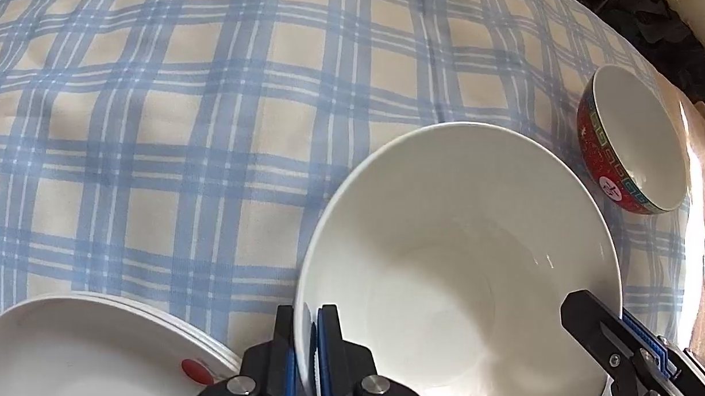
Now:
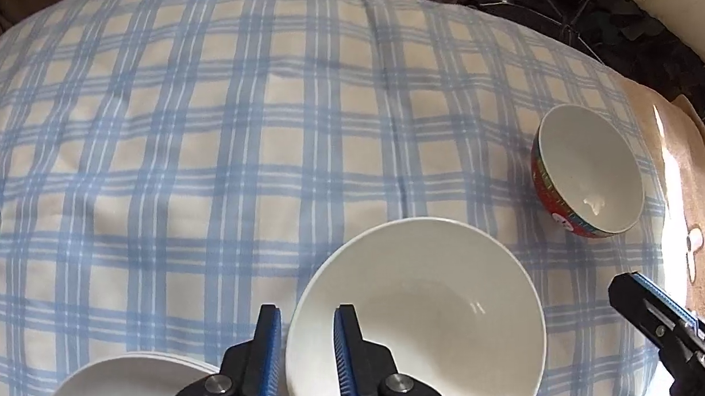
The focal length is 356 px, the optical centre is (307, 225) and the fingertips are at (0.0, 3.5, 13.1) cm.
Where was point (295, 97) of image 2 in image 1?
out of view
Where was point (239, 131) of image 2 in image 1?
[246, 25]
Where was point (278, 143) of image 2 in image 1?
[293, 41]
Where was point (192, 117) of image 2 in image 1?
[189, 8]
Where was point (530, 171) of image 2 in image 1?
[575, 128]
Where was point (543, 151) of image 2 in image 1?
[598, 103]
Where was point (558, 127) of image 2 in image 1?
[606, 87]
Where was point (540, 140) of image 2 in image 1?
[594, 92]
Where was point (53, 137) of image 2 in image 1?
[24, 33]
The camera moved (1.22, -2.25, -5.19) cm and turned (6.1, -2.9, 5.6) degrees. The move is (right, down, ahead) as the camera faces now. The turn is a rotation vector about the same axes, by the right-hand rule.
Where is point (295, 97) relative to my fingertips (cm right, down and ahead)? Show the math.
Match in image 1: out of view, so can't triangulate
Depth ≈ 24.2 cm
Right of the camera ≈ -0.9 cm
Down from the camera ≈ -9.1 cm
Offset = (right, down, depth) - fingertips = (-0.9, -9.1, 24.2) - (0.0, 3.5, 13.1) = (-0.9, -12.6, 11.1) cm
If I closed now, would that point be between the fingertips? no
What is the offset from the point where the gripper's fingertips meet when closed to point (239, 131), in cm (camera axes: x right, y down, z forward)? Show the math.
Match in image 1: (246, 25)
Lens distortion: too large to triangulate
Depth ≈ 23.1 cm
Right of the camera ≈ -4.6 cm
Down from the camera ≈ -6.3 cm
Offset = (right, down, depth) - fingertips = (-4.6, -6.3, 23.1) - (0.0, 3.5, 13.1) = (-4.6, -9.8, 10.0) cm
If I closed now, would that point be between the fingertips? no
